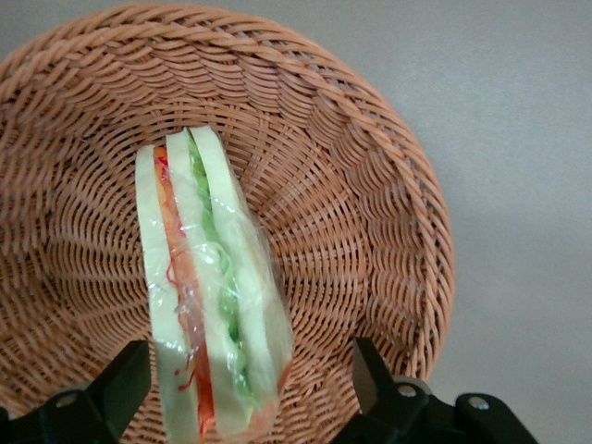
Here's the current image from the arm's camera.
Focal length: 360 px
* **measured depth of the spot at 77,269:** 24.1 centimetres
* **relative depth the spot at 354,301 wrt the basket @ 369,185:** 3.4 centimetres
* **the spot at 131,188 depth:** 22.2 centimetres
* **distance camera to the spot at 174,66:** 18.6 centimetres
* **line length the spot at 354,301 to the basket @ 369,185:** 8.1 centimetres
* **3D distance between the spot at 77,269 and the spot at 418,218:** 22.1 centimetres
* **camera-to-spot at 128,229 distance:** 23.0 centimetres
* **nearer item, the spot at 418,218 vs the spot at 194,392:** the spot at 194,392
